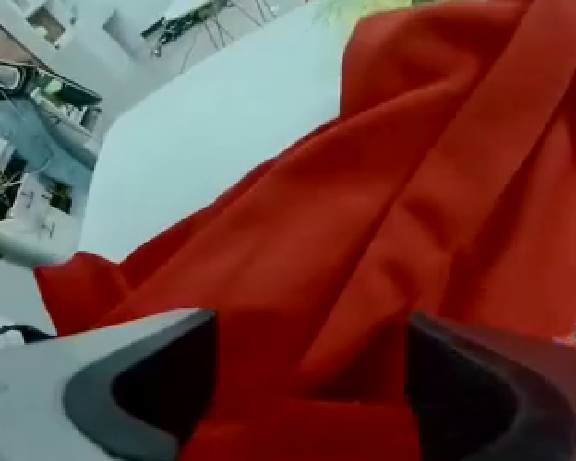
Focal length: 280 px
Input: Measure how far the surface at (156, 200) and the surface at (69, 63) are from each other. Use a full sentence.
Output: From the surface at (156, 200) to the surface at (69, 63) it is 3.38 m.
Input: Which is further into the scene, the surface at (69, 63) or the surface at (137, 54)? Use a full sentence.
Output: Of the two, the surface at (69, 63) and the surface at (137, 54), the farther is the surface at (137, 54).
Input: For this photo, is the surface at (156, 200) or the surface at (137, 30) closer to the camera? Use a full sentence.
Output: The nearer to the camera, of the surface at (156, 200) and the surface at (137, 30), is the surface at (156, 200).
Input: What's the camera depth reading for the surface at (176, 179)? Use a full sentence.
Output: From the lens, the surface at (176, 179) is about 0.24 m away.
